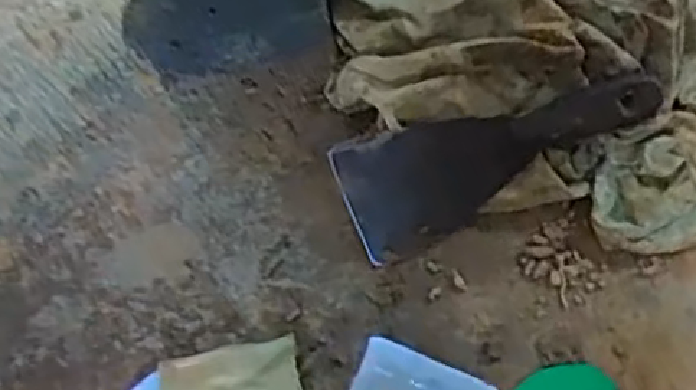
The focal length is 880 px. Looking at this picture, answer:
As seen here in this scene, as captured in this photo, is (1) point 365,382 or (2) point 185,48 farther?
(2) point 185,48

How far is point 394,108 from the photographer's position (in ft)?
1.65

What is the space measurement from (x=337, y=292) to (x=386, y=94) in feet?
0.38

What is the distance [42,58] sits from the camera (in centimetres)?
62.1

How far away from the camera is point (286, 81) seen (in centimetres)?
59.3

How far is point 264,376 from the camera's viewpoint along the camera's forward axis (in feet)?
1.57

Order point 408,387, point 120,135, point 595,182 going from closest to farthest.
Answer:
point 408,387
point 595,182
point 120,135

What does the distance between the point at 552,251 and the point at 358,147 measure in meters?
0.13

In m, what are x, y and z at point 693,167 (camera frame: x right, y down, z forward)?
(0.200, -0.016, 0.499)

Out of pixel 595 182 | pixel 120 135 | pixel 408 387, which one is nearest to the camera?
pixel 408 387

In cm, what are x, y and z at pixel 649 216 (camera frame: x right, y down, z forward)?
(17.1, 1.2, 49.0)

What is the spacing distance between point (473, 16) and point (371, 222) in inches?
5.11

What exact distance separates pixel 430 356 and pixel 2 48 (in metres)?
0.38

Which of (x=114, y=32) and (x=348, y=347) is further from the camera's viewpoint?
(x=114, y=32)

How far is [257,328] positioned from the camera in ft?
1.62

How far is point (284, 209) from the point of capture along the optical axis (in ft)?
1.75

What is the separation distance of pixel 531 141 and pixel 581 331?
4.39 inches

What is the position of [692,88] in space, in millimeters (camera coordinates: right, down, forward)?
(207, -64, 520)

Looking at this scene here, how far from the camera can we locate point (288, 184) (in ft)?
1.79

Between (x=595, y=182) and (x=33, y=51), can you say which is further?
(x=33, y=51)

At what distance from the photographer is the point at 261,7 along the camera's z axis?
0.54 m

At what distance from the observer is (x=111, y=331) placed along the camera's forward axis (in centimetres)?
51.0

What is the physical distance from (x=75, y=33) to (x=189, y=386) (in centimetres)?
28.1
